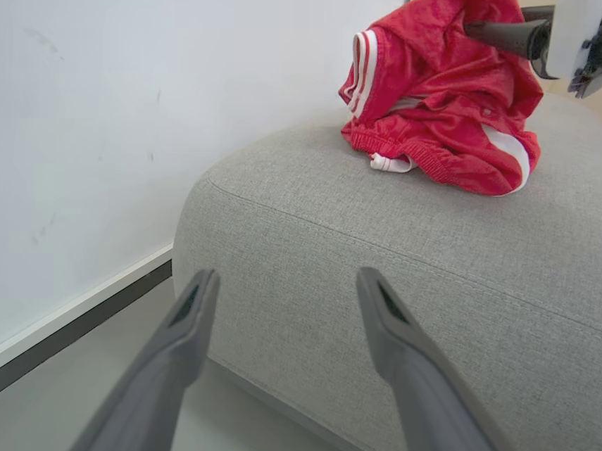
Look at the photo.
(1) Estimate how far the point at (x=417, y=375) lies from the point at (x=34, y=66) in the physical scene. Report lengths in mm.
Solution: Around 496 mm
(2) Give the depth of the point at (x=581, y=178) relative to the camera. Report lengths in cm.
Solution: Around 36 cm
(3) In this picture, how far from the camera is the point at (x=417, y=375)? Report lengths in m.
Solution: Around 0.07 m
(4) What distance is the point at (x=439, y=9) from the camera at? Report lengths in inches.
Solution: Around 12 in
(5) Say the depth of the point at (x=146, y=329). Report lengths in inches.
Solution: Around 22 in
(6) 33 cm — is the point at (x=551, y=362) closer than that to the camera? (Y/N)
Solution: Y
